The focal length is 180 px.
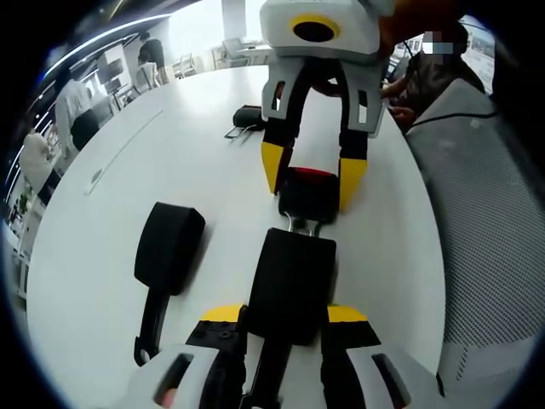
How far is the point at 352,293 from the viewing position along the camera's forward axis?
12.4cm

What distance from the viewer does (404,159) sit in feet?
0.682

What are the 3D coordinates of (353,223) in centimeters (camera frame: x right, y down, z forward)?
(6.6, 0.5, 15.6)

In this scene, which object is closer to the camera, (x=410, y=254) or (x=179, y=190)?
(x=410, y=254)

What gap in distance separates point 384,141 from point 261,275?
0.859 feet

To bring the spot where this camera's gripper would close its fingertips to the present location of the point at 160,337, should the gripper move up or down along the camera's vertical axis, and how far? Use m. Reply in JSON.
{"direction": "down", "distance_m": 0.042}

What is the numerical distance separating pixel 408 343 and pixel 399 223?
11.7 centimetres

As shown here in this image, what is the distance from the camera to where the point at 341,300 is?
12.3 cm

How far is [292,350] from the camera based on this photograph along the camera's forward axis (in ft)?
0.340

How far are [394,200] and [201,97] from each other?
0.457 metres

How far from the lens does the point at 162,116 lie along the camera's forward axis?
12.09 inches

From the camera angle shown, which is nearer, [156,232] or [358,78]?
[358,78]

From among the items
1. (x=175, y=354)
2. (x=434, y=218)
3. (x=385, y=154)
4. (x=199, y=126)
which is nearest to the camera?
(x=175, y=354)

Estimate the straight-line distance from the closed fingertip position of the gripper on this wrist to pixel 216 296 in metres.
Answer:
0.054

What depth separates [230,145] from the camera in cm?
21.8

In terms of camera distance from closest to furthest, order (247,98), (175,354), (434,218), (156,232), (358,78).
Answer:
(175,354) → (358,78) → (156,232) → (434,218) → (247,98)

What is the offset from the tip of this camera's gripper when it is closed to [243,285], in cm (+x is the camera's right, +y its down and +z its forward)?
(-3.2, -0.8, 1.4)

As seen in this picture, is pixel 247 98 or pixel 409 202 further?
pixel 247 98

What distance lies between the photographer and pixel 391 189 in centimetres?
17.8

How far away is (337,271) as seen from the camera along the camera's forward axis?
0.441 ft

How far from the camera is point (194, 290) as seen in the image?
0.126 metres

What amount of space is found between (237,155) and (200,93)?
344mm

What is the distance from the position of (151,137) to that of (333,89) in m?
0.327

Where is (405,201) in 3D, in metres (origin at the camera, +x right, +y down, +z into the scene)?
(0.141, -0.019, 0.170)

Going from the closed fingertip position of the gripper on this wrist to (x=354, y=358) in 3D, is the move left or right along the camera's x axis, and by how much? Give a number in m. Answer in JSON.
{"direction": "right", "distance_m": 0.023}

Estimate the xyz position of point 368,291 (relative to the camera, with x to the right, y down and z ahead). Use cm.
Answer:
(7.0, 5.9, 12.4)

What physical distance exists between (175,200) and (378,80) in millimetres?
222
